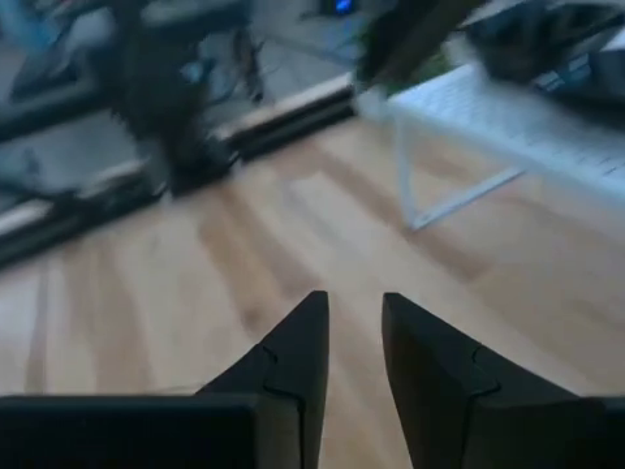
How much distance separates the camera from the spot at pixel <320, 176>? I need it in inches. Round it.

22

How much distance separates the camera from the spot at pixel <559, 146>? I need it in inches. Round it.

10

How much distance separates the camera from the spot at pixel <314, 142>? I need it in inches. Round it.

25

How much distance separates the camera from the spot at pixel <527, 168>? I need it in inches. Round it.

10

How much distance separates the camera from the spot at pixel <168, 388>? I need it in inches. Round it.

14

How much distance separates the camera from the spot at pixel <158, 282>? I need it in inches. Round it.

18

